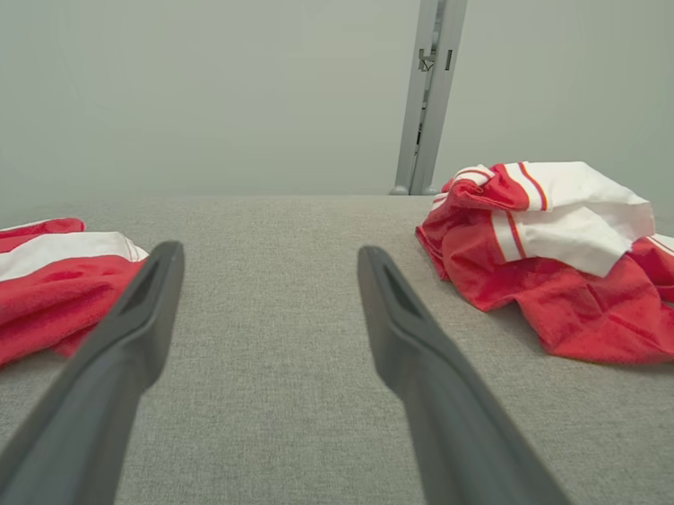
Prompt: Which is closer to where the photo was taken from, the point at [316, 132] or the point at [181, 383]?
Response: point at [181, 383]

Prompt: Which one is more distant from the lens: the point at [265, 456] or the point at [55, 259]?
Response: point at [55, 259]

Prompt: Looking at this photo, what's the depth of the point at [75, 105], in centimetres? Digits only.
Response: 73.0

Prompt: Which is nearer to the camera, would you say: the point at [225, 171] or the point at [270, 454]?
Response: point at [270, 454]

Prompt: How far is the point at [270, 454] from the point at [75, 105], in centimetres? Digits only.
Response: 77.0

